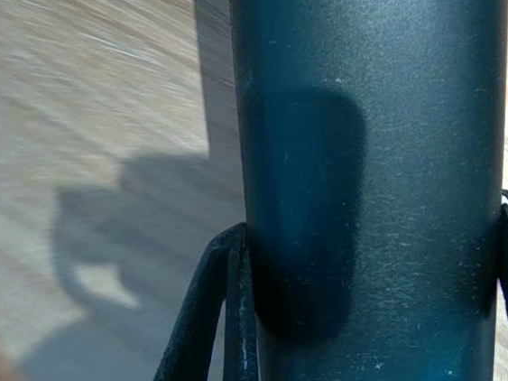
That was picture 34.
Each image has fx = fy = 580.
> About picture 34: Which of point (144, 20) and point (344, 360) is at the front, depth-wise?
Point (344, 360)
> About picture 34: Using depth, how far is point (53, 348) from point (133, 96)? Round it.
4 inches
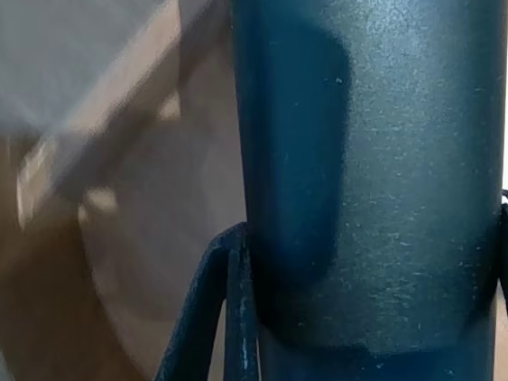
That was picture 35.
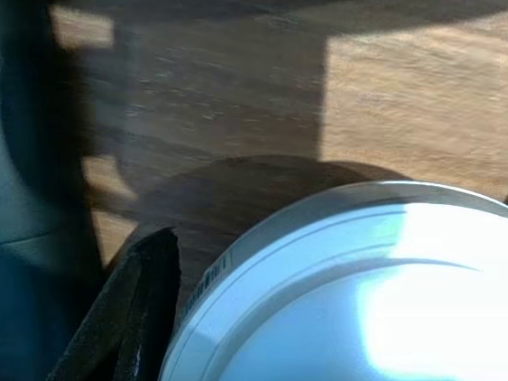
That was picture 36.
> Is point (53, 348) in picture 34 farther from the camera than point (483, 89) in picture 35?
Yes
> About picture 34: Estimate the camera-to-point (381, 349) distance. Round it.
4 inches
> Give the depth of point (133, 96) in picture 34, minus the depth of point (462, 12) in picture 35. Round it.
4 inches
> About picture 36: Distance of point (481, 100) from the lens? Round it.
5 inches
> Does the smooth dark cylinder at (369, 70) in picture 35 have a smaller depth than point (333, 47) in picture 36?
Yes
